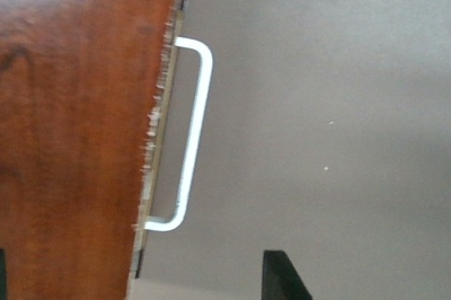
How far must you still advance to be level with the handle seen at column 201, row 85?
[a] 41.6 centimetres
[b] 21.0 centimetres
[b]
From the wrist cam's point of view, where is the handle seen at column 201, row 85 relative to the gripper's aim, horizontally and vertically?
[a] left by 4.3 centimetres, up by 6.3 centimetres
[b] left by 4.3 centimetres, down by 6.3 centimetres
[c] right by 4.3 centimetres, up by 6.3 centimetres
[d] right by 4.3 centimetres, down by 6.3 centimetres
[c]
